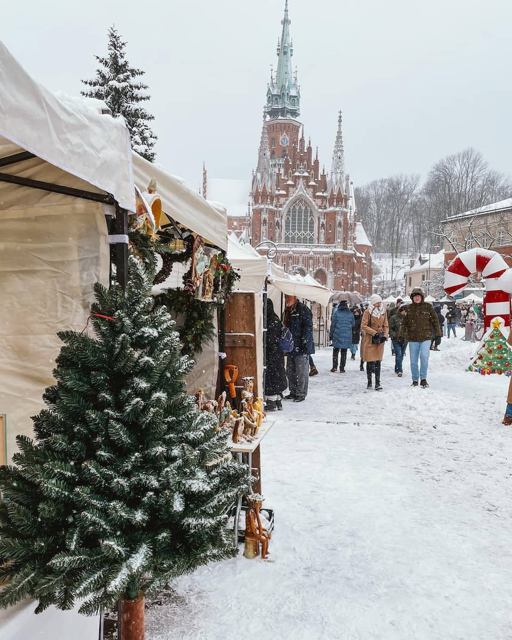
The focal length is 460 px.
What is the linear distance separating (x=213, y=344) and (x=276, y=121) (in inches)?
2743

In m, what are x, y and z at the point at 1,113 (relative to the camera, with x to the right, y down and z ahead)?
(-0.88, -0.72, 1.60)

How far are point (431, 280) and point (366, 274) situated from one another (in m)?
12.7

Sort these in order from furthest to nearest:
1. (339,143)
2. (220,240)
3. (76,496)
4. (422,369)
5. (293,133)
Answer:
1. (293,133)
2. (339,143)
3. (422,369)
4. (220,240)
5. (76,496)

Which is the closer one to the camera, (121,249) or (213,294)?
(121,249)

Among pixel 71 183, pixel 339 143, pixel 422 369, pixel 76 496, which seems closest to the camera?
pixel 76 496

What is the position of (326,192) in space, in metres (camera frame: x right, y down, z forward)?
(8.31, -14.96, 54.47)

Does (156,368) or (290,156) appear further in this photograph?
(290,156)

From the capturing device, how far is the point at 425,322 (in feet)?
32.0

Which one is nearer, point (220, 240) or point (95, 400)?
point (95, 400)

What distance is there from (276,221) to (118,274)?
2065 inches

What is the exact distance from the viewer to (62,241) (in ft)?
8.51

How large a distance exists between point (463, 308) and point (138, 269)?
38.9 meters

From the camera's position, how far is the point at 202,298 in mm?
4031

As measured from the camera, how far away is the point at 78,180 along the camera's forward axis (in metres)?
2.44

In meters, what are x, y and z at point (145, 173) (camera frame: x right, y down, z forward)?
(-0.68, -0.91, 2.85)

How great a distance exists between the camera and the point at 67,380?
1.78 m

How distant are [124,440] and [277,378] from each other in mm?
6850

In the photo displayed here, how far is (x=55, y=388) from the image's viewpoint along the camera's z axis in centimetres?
186

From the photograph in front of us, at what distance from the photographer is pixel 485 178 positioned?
5347 cm

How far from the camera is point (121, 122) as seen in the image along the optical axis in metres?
2.38

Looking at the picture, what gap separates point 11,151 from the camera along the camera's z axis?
230cm

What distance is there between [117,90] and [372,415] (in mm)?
16999
